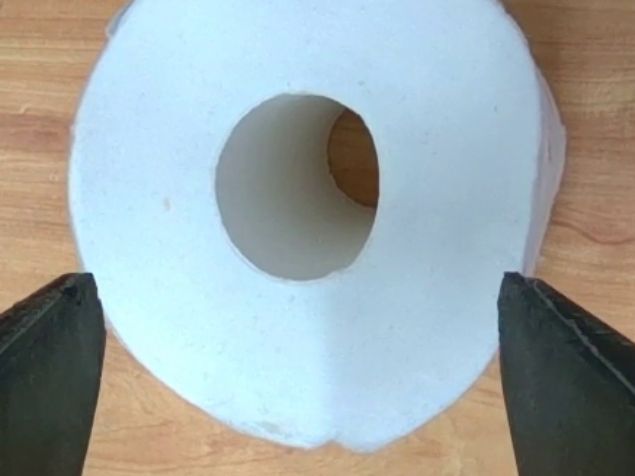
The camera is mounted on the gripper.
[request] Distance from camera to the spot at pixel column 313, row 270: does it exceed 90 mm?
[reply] Yes
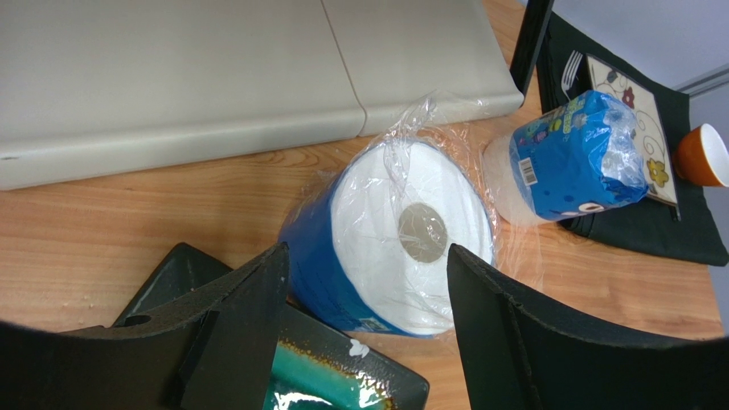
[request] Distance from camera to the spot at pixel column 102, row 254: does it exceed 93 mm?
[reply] Yes
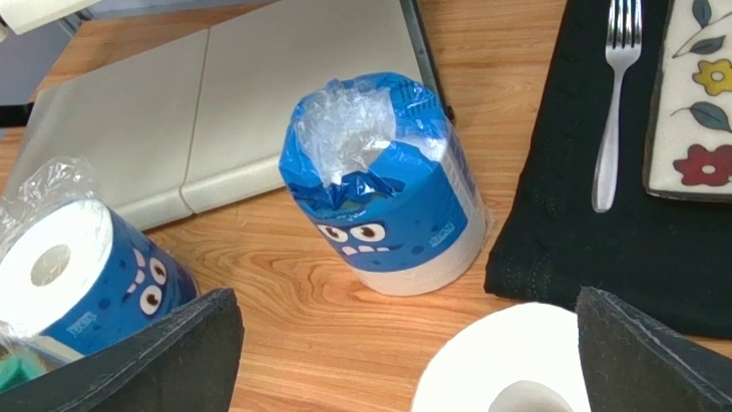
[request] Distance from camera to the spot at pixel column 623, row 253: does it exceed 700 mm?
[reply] No
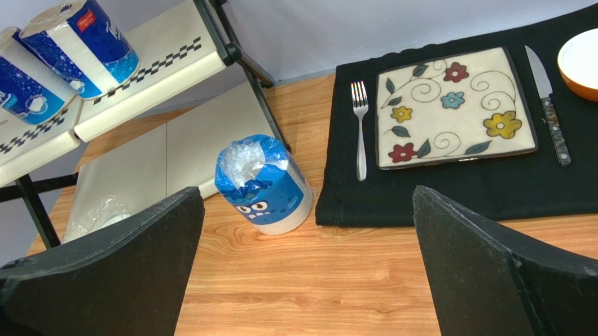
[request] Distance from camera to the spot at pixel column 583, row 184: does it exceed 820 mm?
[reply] No
